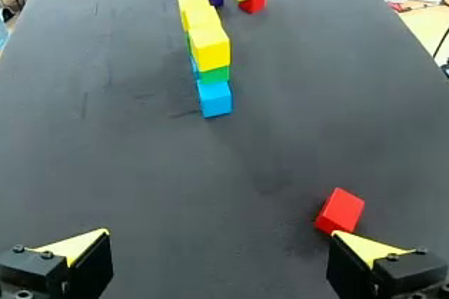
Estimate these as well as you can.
Picture a shutter sliding down over the image from the top. Which gets covered first: the blue cube at pixel column 215, row 96 or the yellow cube at pixel column 209, row 40? Answer: The yellow cube.
If you index the photo as a matrix with rows counted from the top, does the blue cube at pixel column 215, row 96 sit in a later row than the yellow cube at pixel column 209, row 40? Answer: Yes.
Which direction should the yellow cube at pixel column 209, row 40 be nudged, left or right, to bring it sideways toward the red cube at pixel column 342, row 211 in the picture? Answer: Right.
If this shot were displayed mirrored, like a selfie preview, is the blue cube at pixel column 215, row 96 on the right or left of the red cube at pixel column 342, row 211? Answer: Right.
